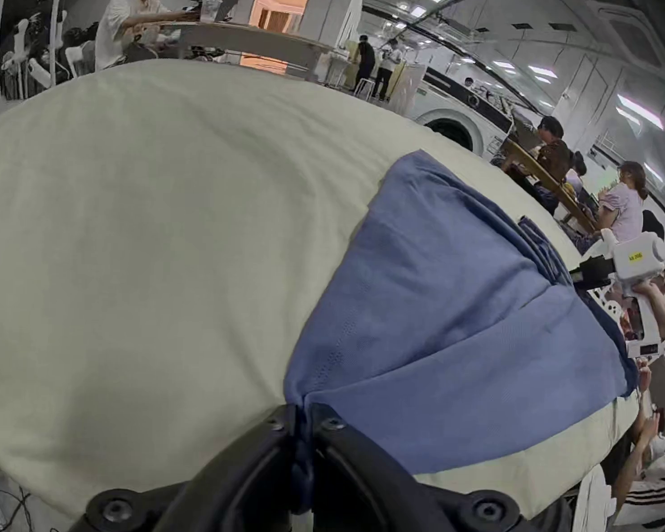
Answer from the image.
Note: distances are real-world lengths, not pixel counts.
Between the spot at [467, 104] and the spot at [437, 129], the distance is 22.4 cm.
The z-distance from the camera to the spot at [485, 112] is 108.2 cm.
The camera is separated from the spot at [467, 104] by 107.3 cm.
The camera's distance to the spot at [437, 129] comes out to 122.2 cm.
